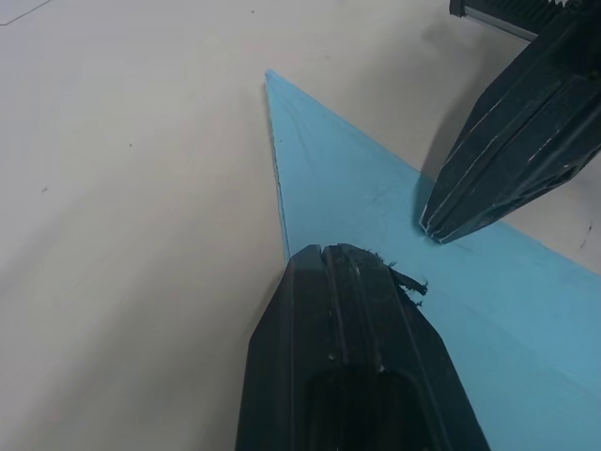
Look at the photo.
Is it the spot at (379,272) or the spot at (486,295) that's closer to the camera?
the spot at (379,272)
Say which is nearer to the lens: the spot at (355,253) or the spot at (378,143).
the spot at (355,253)
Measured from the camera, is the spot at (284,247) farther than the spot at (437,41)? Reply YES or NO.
NO
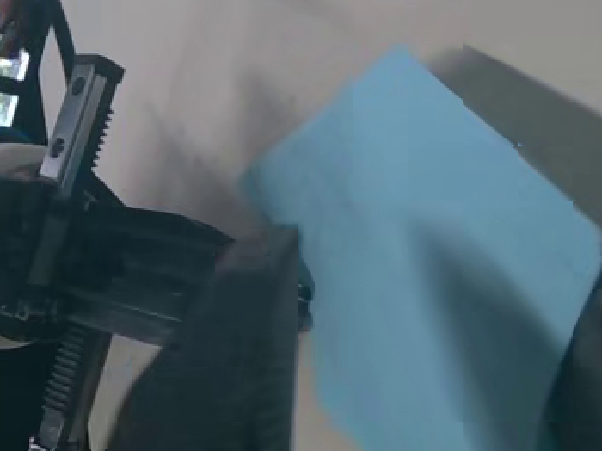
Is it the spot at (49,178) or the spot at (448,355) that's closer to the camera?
the spot at (448,355)
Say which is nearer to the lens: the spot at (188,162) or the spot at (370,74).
the spot at (370,74)
